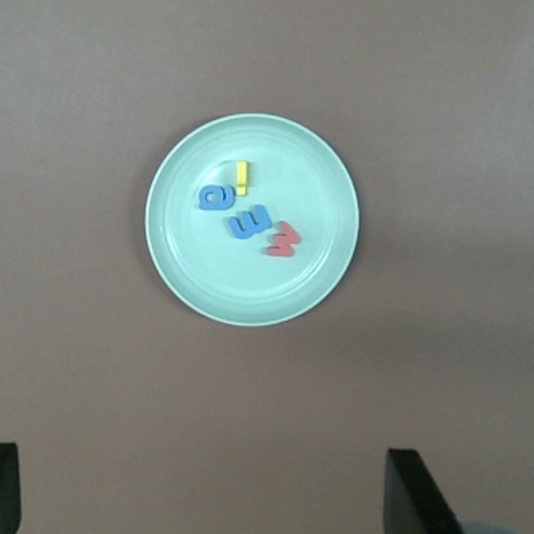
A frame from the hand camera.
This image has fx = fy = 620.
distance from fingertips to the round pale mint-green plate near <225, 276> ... 0.44 m
